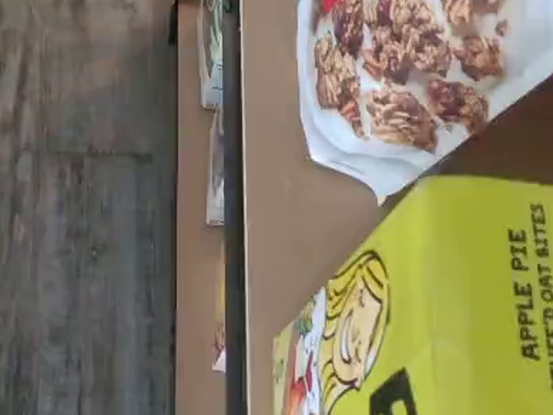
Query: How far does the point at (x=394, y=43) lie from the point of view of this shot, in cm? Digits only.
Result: 28.6
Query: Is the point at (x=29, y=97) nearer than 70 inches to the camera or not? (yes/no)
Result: yes
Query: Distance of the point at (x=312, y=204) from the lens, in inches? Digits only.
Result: 13.7
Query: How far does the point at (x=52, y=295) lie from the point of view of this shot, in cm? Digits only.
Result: 105.0
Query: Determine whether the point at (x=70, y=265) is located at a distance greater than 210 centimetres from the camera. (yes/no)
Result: no
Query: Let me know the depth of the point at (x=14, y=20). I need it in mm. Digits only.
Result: 1195
